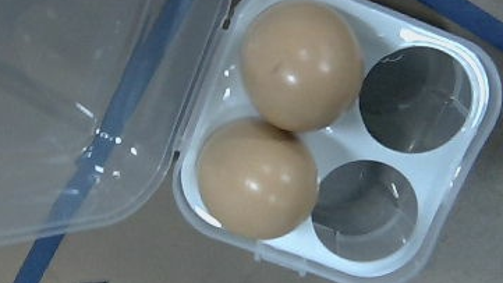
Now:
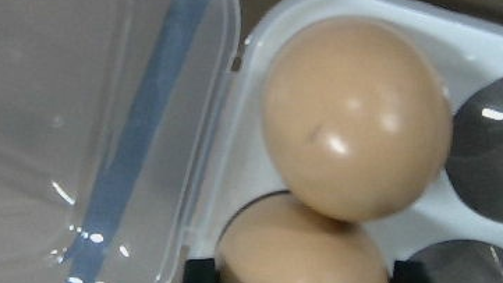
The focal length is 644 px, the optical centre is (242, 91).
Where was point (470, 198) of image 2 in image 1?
[377, 135]
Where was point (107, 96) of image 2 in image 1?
[123, 41]
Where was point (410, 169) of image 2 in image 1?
[334, 97]
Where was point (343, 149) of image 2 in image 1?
[293, 80]
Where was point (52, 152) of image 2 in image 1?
[75, 78]
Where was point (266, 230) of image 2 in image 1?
[236, 134]
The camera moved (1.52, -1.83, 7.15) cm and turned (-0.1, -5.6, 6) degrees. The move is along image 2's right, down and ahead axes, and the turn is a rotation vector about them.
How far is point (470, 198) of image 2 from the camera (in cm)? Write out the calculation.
Match in image 1: (377, 135)
Lens distortion: small
Corrected for the turn = (377, 135) rotated by (0.1, 5.6, -6) degrees = (448, 117)
Disparity in y = 117 - 198 = -81 px
Pixels from centre = 117 - 91 = 26 px
Depth = (focal length · move down - pixels from centre · move ahead) / disparity = (644 · (-1.83) - 26 · 7.15) / (-81) = (-1178.52 - 185.9) / (-81) = -1364.42 / (-81) = 16.8 cm
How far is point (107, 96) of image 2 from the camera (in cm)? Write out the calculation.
Match in image 1: (123, 41)
Lens distortion: small
Corrected for the turn = (123, 41) rotated by (0.1, 5.6, -6) degrees = (182, 50)
Disparity in x = 182 - 107 = 75 px
Pixels from centre = 182 - 242 = -60 px
Depth = (focal length · move right - pixels from centre · move ahead) / disparity = (644 · 1.52 - (-60) · 7.15) / 75 = (978.88 - (-429)) / 75 = 1407.88 / 75 = 18.8 cm
